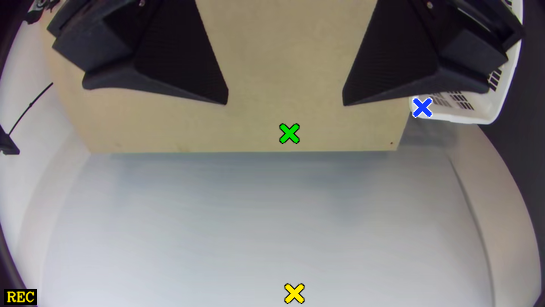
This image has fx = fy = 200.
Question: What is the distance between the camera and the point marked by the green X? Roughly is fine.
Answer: 18 inches.

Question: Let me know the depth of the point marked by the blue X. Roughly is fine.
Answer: 15 inches.

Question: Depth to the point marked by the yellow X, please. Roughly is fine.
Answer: 14 inches.

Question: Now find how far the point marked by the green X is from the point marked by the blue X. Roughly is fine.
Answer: 13 inches.

